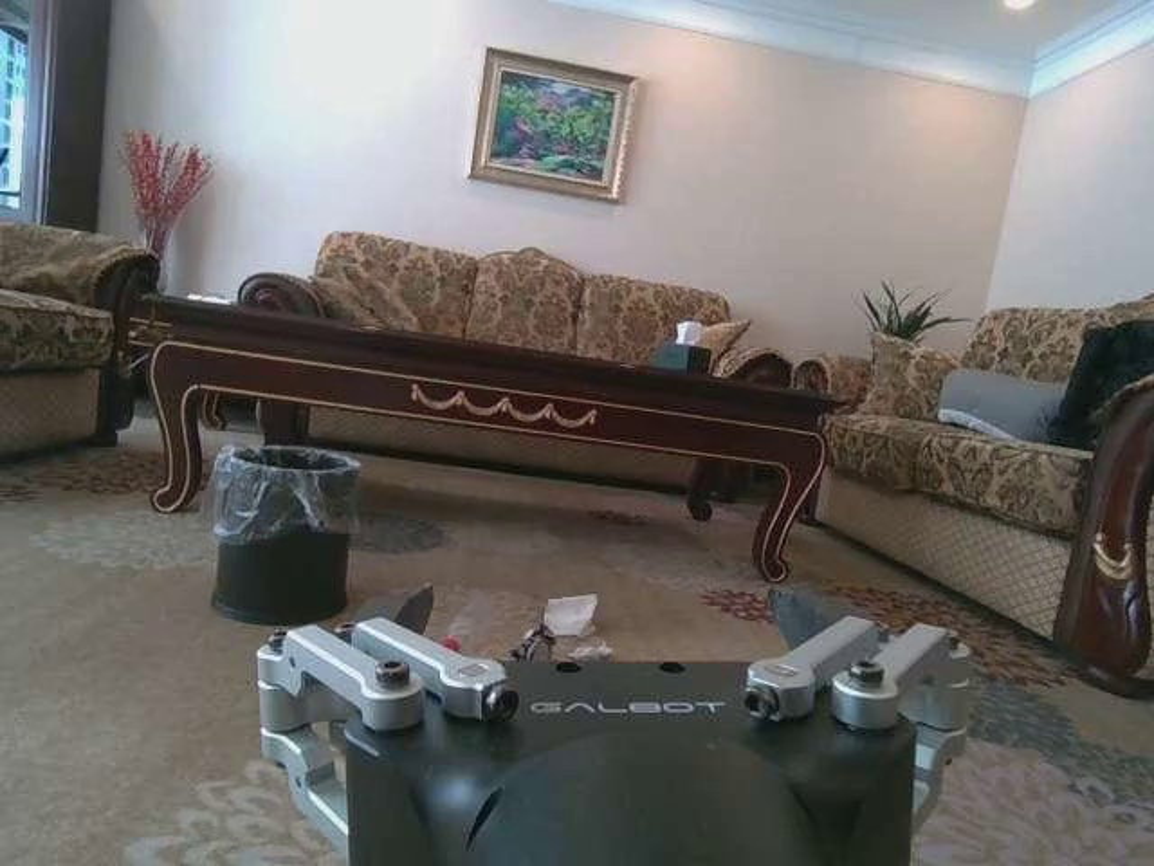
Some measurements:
Input: Could you tell me the width of the trash bin at x=282, y=504? Reply in plain English.
Output: I'd say 215 mm.
Input: How far away does the trash bin at x=282, y=504 sit from the point where this was shot? Reply in plain English.
Output: The depth is 1125 mm.
